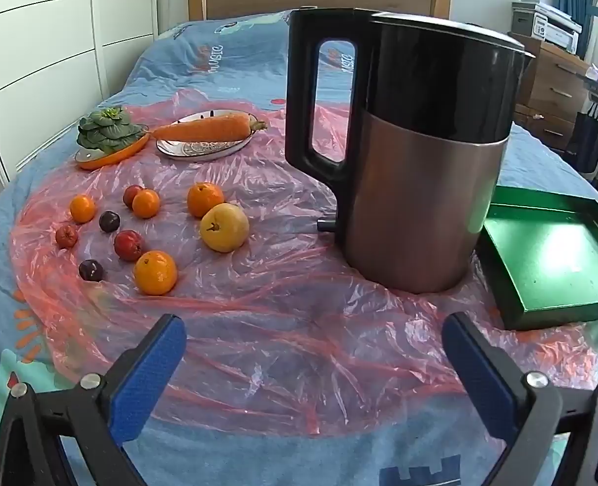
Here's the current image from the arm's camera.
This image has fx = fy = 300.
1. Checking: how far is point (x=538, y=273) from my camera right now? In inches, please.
10.6
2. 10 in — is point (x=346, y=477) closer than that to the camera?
Yep.
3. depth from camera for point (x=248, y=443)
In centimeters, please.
17.3
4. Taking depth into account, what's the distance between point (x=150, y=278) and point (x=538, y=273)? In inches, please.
16.4
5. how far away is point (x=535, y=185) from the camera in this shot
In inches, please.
15.9
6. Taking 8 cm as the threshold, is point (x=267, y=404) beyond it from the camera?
Yep.
